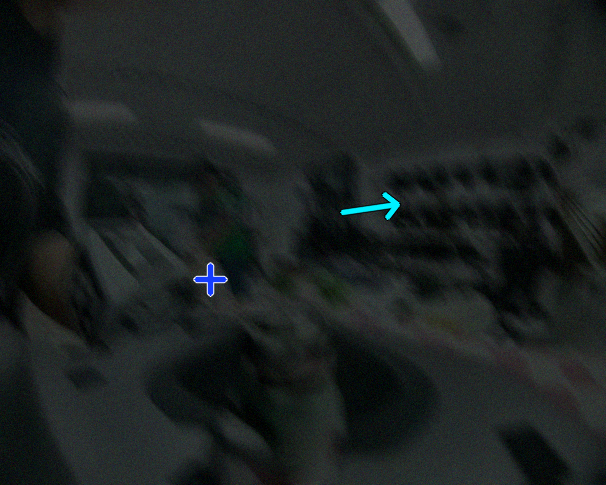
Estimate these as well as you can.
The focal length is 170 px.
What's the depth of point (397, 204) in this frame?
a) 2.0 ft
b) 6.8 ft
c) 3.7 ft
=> b)
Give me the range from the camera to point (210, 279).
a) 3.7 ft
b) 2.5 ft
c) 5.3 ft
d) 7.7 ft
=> a)
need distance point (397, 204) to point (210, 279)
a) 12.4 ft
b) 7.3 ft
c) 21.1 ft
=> b)
